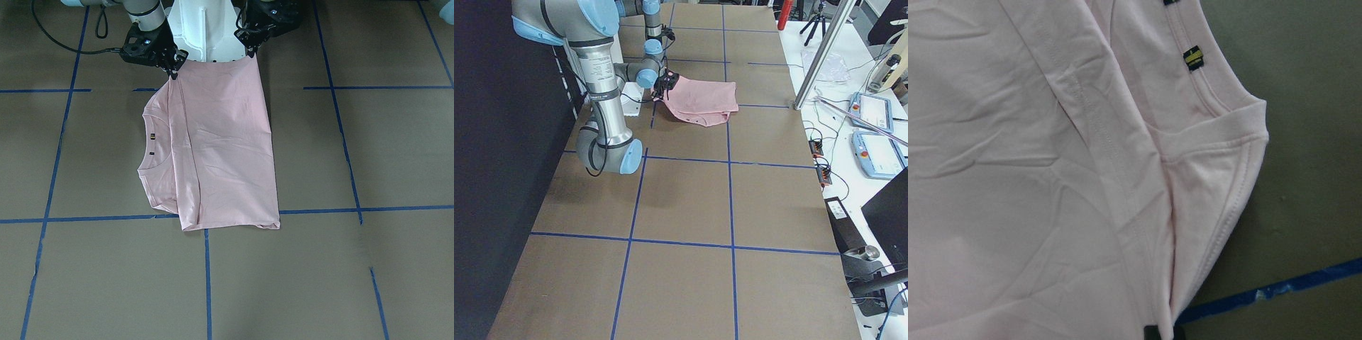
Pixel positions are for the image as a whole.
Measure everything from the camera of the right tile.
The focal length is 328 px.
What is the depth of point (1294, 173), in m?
0.225
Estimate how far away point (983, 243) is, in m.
0.271
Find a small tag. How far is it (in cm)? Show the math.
Pixel: (1192, 58)
Endpoints: (1189, 49), (1198, 67)
Apparent size = √((1198 - 1189)² + (67 - 49)²) = 20 px
Actual size ≈ 1.5 cm
Distance = focal length × actual size / apparent size = 328 × 1.5 / 20 = 24.6 cm
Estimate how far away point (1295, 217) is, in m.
0.225
